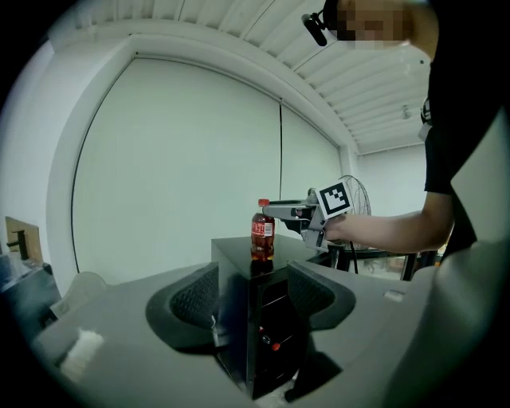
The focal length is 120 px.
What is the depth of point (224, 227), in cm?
87.0
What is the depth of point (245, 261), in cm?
28.4
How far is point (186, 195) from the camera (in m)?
0.736
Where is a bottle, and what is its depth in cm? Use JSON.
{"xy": [263, 224], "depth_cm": 28.1}
